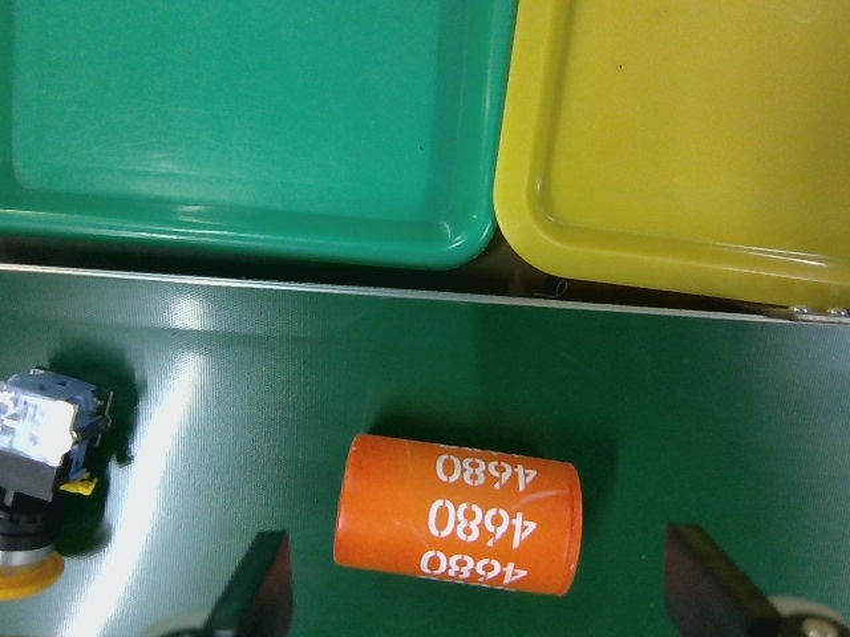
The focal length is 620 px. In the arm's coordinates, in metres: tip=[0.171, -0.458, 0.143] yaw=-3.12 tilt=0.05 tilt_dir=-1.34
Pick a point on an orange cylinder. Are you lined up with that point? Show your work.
Orange cylinder: at (438, 511)
Going straight down, the gripper lands at: (464, 481)
Error right in the image ≈ -0.008 m
Error up in the image ≈ -0.009 m
Image right, in the arm's axes = (cos(yaw), sin(yaw)) = (cos(-3.12), sin(-3.12)) = (-1.000, -0.022)
Image up, in the arm's axes = (-sin(yaw), cos(yaw)) = (0.022, -1.000)
Move = error right * image right + error up * image up = -0.008 * (-1.000, -0.022) + (-0.009) * (0.022, -1.000) = (0.008, 0.009) m
New position = tip + move = (0.171, -0.458) + (0.008, 0.009) = (0.179, -0.449) m
Distance to move = sqrt(0.008^2 + 0.009^2) = 0.012 m
Lined up (within 0.02 m)? 0.012 < 0.02, so yes
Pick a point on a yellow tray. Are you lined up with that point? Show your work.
Yellow tray: at (674, 151)
Going straight down, the gripper lands at: (464, 481)
Error right in the image ≈ 0.104 m
Error up in the image ≈ 0.125 m
Image right, in the arm's axes = (cos(yaw), sin(yaw)) = (cos(-3.12), sin(-3.12)) = (-1.000, -0.022)
Image up, in the arm's axes = (-sin(yaw), cos(yaw)) = (0.022, -1.000)
Move = error right * image right + error up * image up = 0.104 * (-1.000, -0.022) + 0.125 * (0.022, -1.000) = (-0.101, -0.127) m
New position = tip + move = (0.171, -0.458) + (-0.101, -0.127) = (0.070, -0.585) m
Distance to move = sqrt((-0.101)^2 + (-0.127)^2) = 0.162 m
Lined up (within 0.02 m)? 0.162 >= 0.02, so no
